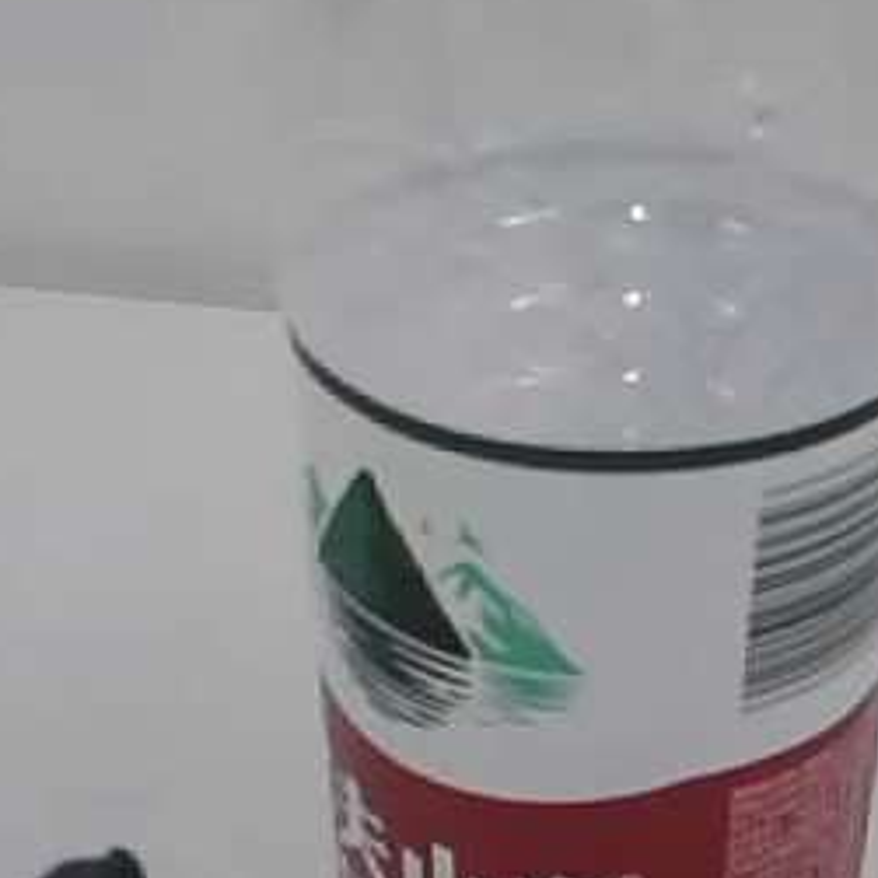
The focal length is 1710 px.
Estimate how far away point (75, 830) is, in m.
0.28
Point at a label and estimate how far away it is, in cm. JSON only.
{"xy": [606, 662], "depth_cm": 15.2}
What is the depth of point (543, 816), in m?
0.16
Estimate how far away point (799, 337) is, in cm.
14.0
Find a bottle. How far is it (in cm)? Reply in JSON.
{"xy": [631, 33], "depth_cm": 38.6}
